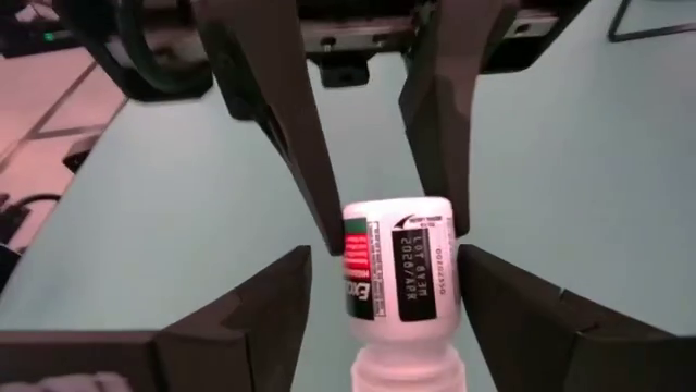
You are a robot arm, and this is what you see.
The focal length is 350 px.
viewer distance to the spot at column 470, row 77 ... 4.5 inches
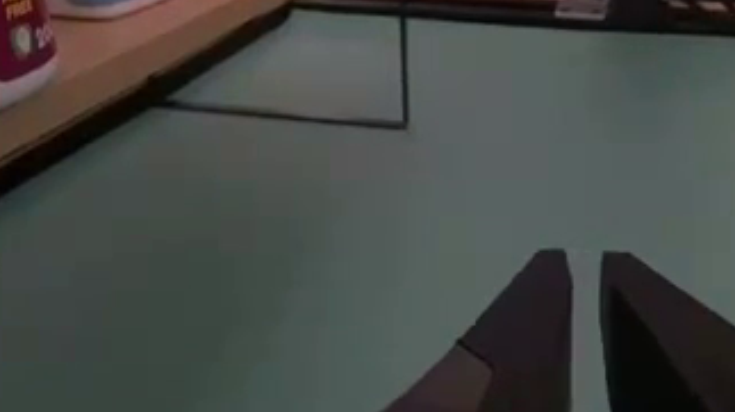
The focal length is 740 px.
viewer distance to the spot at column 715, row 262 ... 14.5 inches
